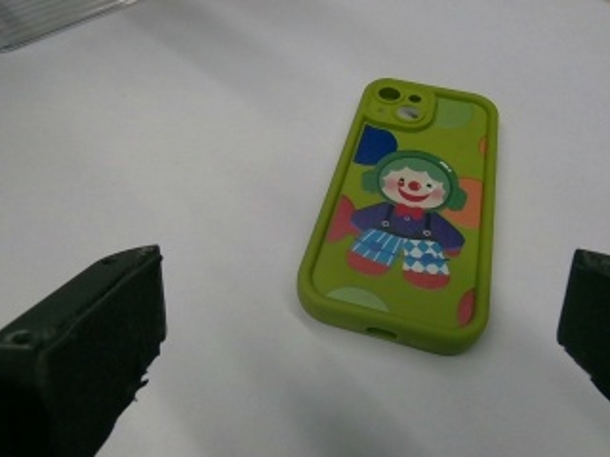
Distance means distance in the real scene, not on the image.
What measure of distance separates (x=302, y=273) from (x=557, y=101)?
7.60 inches

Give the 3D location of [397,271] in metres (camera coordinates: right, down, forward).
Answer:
(0.038, 0.017, 0.168)

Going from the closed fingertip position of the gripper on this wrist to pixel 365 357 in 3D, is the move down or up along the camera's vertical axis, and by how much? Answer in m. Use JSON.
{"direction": "down", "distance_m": 0.043}

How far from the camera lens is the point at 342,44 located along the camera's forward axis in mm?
285

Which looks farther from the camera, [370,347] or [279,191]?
[279,191]

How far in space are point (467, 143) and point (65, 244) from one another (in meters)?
0.202

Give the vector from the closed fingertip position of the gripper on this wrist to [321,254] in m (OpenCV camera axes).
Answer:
(-0.006, 0.004, 0.062)

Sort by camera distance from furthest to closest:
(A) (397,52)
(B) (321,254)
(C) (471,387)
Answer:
(A) (397,52), (B) (321,254), (C) (471,387)

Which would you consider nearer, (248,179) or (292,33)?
(248,179)

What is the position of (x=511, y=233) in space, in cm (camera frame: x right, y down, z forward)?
(9.6, 0.2, 18.8)

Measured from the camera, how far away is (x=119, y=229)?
200 mm

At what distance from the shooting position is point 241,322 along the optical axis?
0.554 feet

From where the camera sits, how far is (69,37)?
0.994 feet

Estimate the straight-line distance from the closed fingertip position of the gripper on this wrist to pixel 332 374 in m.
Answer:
0.065

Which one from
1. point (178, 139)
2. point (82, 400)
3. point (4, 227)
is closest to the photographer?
point (82, 400)

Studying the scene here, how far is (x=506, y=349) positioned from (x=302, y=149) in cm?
13.8

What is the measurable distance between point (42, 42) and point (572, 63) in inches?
14.34

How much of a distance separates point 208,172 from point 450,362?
0.147 m

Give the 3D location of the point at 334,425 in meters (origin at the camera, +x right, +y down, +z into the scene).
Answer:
(0.010, 0.069, 0.145)

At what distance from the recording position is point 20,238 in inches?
7.83

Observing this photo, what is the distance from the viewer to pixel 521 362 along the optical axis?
0.153 metres

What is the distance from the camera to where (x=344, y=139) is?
9.00 inches

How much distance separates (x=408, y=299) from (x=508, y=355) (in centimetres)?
4.3

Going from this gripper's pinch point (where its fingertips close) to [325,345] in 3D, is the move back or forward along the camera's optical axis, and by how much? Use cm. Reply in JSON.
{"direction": "forward", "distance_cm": 5.0}

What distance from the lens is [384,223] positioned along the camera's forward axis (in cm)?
18.2

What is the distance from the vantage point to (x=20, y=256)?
0.193 m

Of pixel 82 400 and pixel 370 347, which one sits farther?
pixel 370 347
